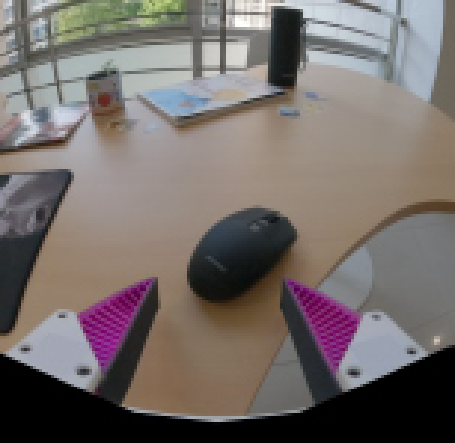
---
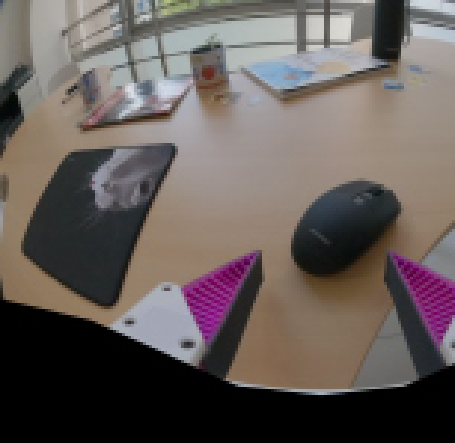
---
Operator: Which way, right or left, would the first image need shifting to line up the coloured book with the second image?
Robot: Right
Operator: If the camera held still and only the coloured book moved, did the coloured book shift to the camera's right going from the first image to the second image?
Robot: Yes
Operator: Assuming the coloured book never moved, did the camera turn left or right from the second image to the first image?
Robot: Right
